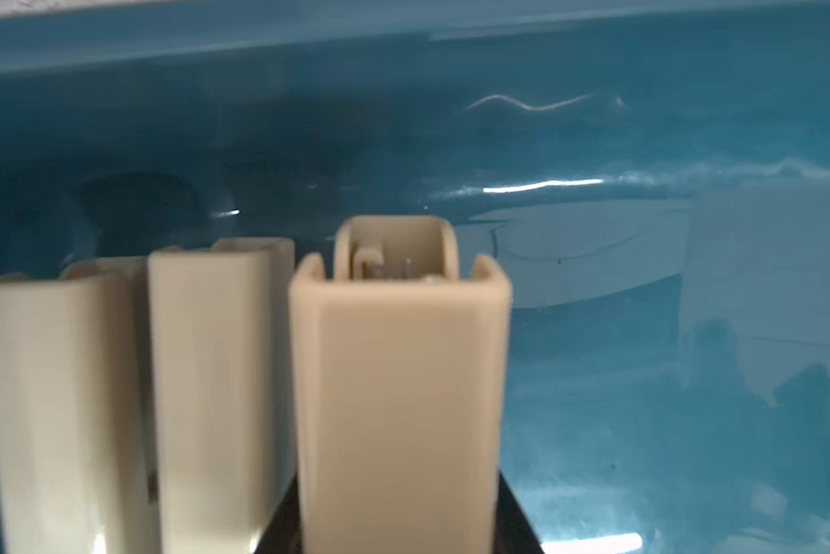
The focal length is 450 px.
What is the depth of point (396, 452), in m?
0.062
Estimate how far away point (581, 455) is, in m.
0.127
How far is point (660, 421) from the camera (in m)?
0.124
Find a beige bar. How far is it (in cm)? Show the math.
Position in the image: (374, 452)
Edges: (296, 412), (500, 412)
Span in the image = 500 - 296 = 204 px
True span: about 2.8 cm
Distance = focal length * true span / span in the image = 450 * 2.8 / 204 = 6.2 cm
